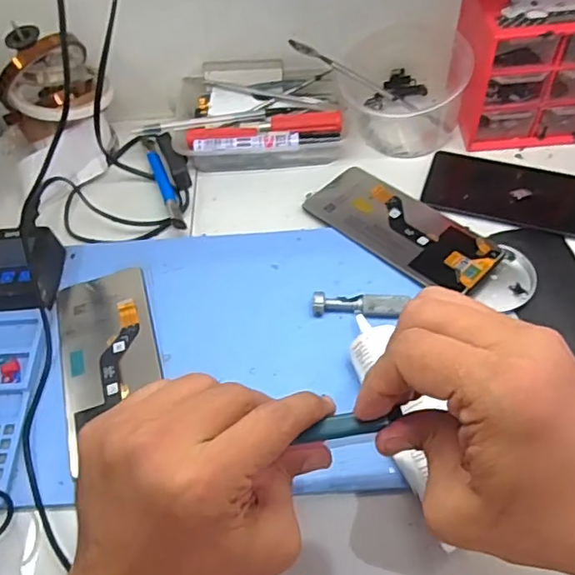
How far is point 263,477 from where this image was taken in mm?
270

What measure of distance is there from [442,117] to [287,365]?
280 mm

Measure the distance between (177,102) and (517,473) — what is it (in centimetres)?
50.3

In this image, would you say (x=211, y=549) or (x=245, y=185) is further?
(x=245, y=185)

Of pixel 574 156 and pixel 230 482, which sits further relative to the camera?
pixel 574 156

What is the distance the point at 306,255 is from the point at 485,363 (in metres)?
0.282

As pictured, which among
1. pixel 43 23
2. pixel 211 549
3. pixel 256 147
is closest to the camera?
pixel 211 549

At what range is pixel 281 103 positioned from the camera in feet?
1.845

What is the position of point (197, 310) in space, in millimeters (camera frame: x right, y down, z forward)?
(-72, 18, 454)

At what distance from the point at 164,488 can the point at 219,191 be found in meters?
0.368

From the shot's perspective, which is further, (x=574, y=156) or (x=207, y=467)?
(x=574, y=156)

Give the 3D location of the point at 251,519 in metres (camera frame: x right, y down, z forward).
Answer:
(-0.015, 0.099, 0.245)

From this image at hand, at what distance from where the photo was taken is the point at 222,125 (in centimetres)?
56.0

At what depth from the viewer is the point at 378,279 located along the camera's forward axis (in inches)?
18.02

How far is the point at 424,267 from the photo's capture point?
456mm

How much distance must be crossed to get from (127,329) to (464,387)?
0.301 meters

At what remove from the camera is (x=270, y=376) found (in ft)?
1.364

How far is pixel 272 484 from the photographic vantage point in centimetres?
27.0

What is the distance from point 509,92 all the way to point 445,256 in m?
0.174

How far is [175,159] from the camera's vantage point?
1.750 ft

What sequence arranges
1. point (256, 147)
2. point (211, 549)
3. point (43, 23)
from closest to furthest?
point (211, 549), point (256, 147), point (43, 23)

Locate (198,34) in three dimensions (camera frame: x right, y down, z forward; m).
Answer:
(-0.087, -0.248, 0.563)

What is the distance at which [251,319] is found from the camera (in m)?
0.447
